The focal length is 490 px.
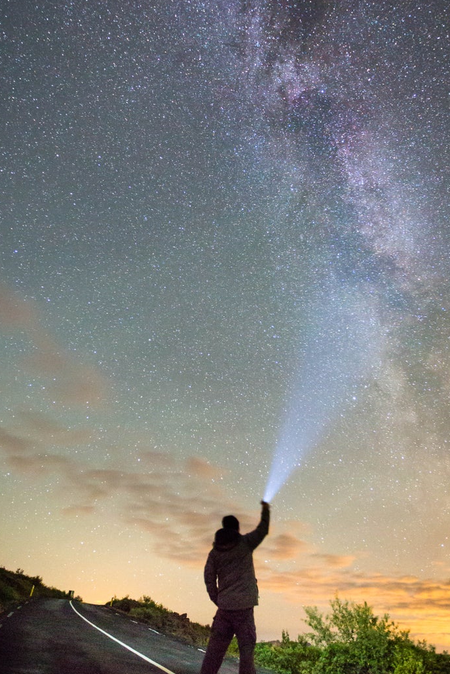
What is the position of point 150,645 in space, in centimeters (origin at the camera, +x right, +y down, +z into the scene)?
(-197, 816, 1319)

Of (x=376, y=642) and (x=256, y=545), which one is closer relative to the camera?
(x=256, y=545)

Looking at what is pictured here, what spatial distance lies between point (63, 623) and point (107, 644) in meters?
5.34

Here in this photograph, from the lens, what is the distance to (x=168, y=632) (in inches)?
833

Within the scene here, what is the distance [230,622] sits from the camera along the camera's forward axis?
19.2 feet

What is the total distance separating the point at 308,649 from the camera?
50.8 feet

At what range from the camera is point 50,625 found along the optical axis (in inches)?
577

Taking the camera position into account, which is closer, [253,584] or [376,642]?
[253,584]

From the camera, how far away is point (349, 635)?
40.5 feet

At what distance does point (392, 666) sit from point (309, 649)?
527 centimetres

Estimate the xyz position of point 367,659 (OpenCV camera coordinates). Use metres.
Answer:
(3.15, 7.27, 11.44)

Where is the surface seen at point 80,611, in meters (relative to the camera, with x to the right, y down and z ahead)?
(-7.49, 14.32, 25.78)

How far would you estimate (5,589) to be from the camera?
93.7 feet

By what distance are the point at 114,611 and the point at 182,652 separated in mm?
22219

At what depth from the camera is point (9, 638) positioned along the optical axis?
10.2 metres

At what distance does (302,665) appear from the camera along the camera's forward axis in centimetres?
1345

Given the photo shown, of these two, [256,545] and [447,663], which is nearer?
[256,545]

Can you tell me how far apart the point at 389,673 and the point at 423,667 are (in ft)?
4.24

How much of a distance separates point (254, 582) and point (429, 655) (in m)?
6.65

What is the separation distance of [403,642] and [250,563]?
24.6 feet

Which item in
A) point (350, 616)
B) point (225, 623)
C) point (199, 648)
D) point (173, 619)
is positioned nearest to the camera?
point (225, 623)

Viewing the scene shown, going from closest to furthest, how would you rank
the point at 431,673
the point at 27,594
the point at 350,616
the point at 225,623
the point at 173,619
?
1. the point at 225,623
2. the point at 431,673
3. the point at 350,616
4. the point at 173,619
5. the point at 27,594

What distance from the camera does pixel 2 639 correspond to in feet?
32.3
